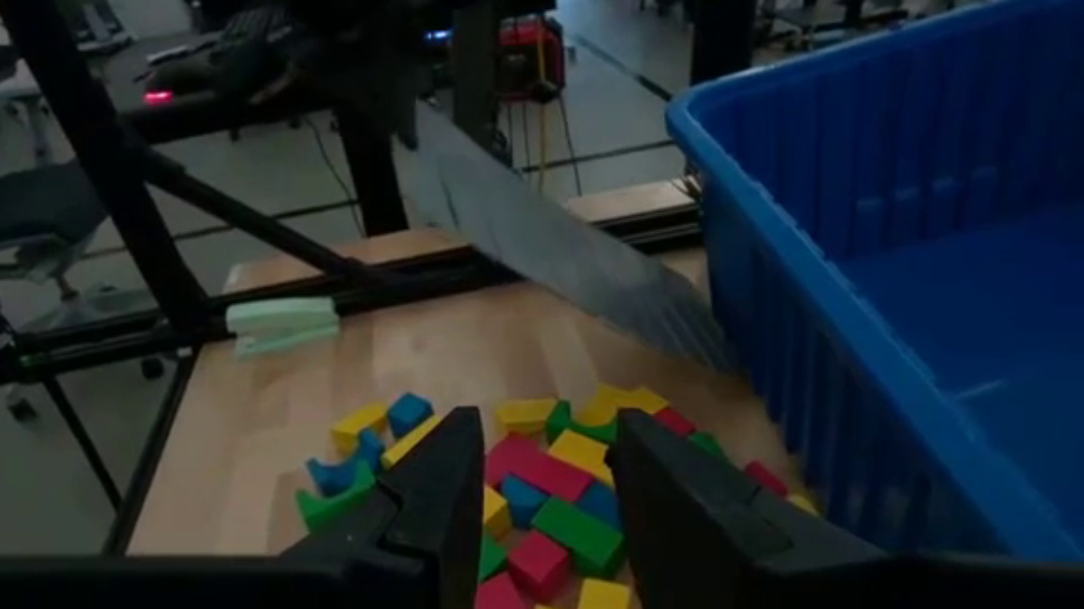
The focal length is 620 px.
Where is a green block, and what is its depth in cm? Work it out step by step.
Position in the image: (593, 541)
Endpoints: (538, 512), (618, 566)
Apparent span = √((618 - 538)² + (566 - 512)²) = 97 px
Real span ≈ 6.3 cm
Depth = focal length · real span / apparent span = 620 · 6.3 / 97 = 40.3 cm
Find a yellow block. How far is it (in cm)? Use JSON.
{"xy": [583, 452], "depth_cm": 46.7}
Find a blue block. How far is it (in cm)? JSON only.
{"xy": [411, 410], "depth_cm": 53.6}
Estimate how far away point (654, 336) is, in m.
0.479
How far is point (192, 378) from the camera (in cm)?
65.9
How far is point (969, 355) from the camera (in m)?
0.459
